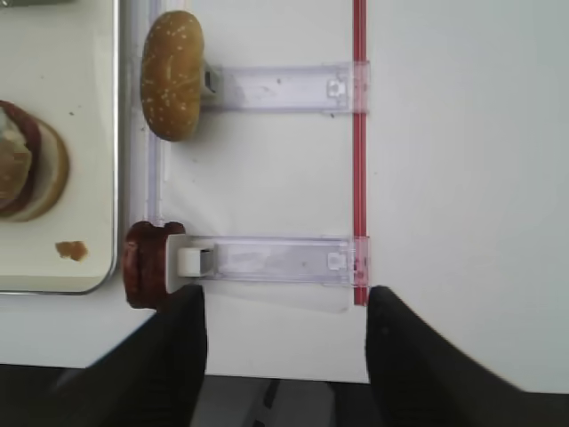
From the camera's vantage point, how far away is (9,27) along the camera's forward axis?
0.362m

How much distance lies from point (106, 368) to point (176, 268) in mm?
224

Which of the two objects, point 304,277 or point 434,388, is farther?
point 304,277

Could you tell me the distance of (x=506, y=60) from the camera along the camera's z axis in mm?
328

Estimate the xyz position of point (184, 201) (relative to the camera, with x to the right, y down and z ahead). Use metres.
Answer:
(-0.082, 0.001, 0.347)

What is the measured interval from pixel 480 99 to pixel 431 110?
0.120ft

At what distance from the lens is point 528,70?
32.7cm

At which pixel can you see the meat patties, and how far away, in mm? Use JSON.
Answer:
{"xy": [142, 263], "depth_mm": 290}

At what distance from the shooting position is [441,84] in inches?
13.08

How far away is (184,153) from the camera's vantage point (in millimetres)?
348

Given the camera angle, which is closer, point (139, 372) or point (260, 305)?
point (139, 372)

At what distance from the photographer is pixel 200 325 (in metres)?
0.111

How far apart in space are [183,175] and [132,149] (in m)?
0.048

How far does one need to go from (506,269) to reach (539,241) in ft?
0.104

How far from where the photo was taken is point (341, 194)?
1.103 ft

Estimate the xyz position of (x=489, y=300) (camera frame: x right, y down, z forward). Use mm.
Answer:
(150, 74, 324)

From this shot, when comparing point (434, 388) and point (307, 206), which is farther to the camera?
point (307, 206)

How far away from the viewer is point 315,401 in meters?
0.336
